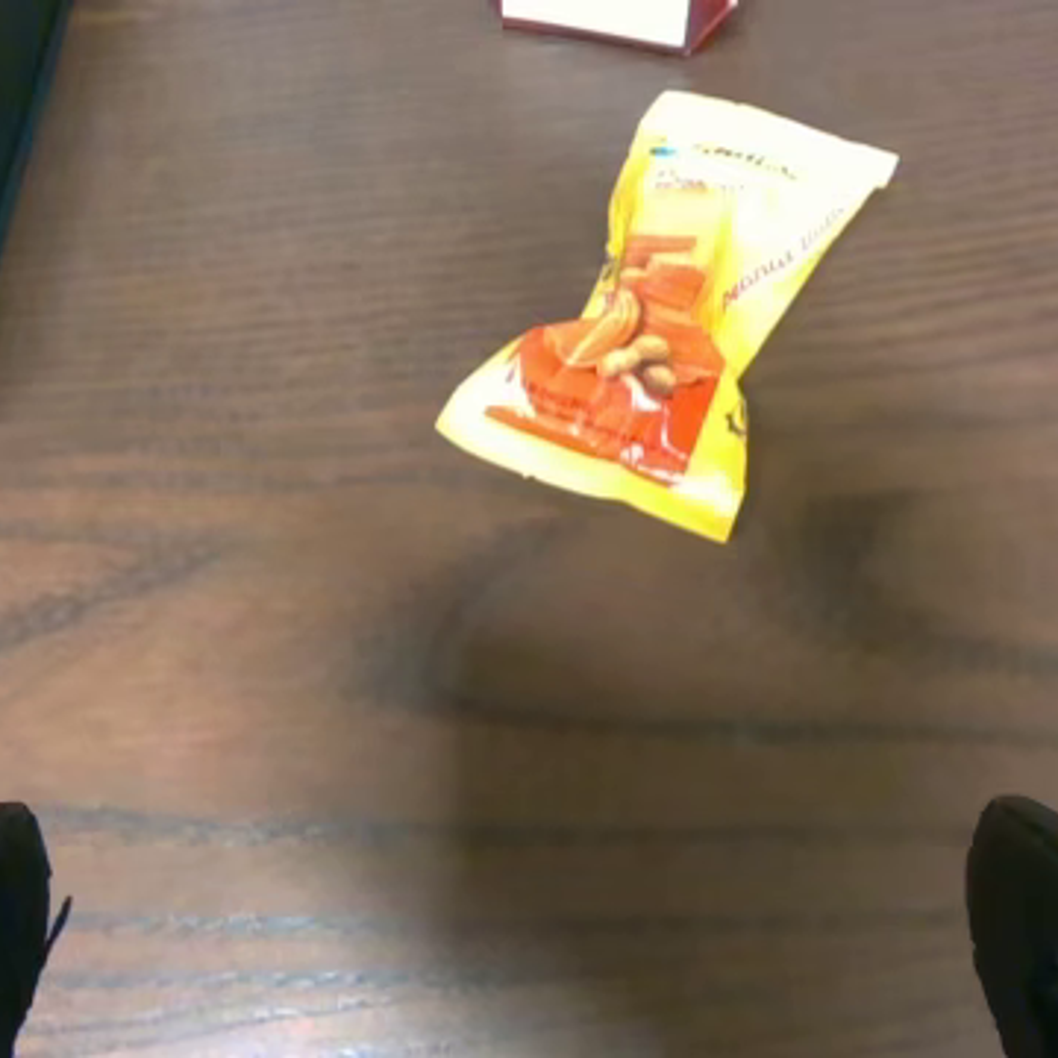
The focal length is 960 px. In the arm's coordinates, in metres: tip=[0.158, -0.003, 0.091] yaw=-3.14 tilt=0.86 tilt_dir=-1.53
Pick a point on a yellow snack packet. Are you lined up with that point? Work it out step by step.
Yellow snack packet: at (603, 401)
Spot straight below the gripper: (520, 916)
Offset right in the image ≈ 0.019 m
Offset up in the image ≈ 0.098 m
Image right, in the arm's axes = (cos(yaw), sin(yaw)) = (cos(-3.14), sin(-3.14)) = (-1.000, -0.002)
Image up, in the arm's axes = (-sin(yaw), cos(yaw)) = (0.002, -1.000)
Move = offset right * image right + offset up * image up = 0.019 * (-1.000, -0.002) + 0.098 * (0.002, -1.000) = (-0.019, -0.098) m
New position = tip + move = (0.158, -0.003) + (-0.019, -0.098) = (0.139, -0.101) m
Distance to move = sqrt((-0.019)^2 + (-0.098)^2) = 0.100 m
Lined up (within 0.02 m)? 0.100 >= 0.02, so no
